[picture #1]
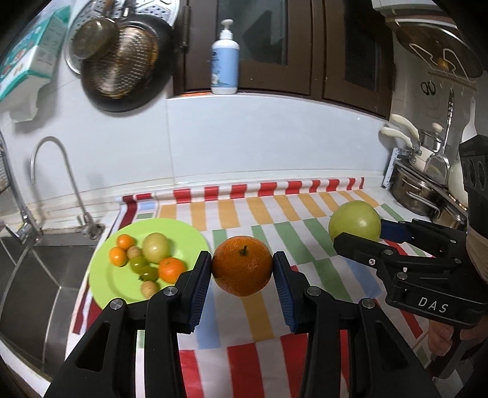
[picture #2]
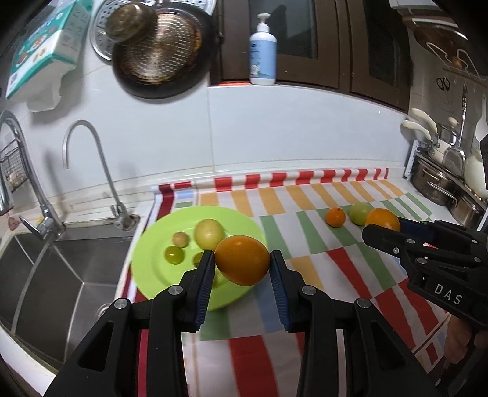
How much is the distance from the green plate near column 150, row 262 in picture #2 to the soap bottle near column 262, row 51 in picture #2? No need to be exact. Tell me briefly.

The distance is about 464 mm.

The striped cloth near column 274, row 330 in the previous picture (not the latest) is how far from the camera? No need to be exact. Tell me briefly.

Close to 202 mm.

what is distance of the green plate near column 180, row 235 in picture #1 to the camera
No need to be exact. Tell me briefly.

The camera is 331 mm from the green plate near column 180, row 235 in picture #1.

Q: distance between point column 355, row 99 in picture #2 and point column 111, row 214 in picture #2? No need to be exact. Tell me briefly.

I get 709 mm.

